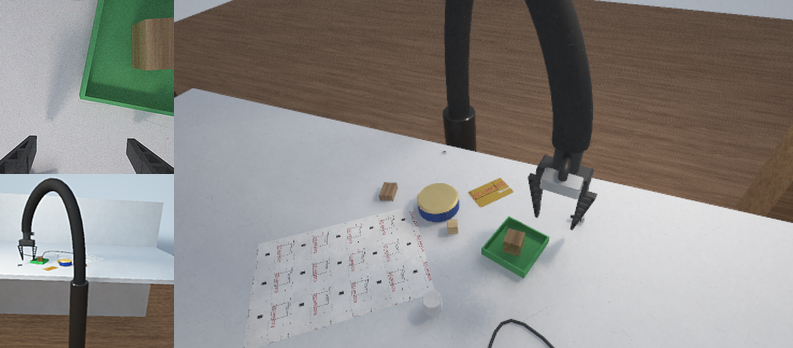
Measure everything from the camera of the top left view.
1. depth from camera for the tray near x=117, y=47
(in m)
Somewhere near 0.172 m.
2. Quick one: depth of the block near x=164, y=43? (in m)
It's about 0.143 m away.
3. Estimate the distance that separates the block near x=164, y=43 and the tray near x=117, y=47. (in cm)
The distance is about 3.9 cm.
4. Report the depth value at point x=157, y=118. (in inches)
7.3 in.
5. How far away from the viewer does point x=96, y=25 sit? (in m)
The camera is 0.154 m from point x=96, y=25.
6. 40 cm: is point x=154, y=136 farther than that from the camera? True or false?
false
